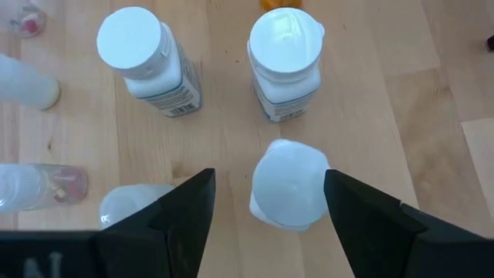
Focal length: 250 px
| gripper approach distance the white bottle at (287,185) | 6mm |
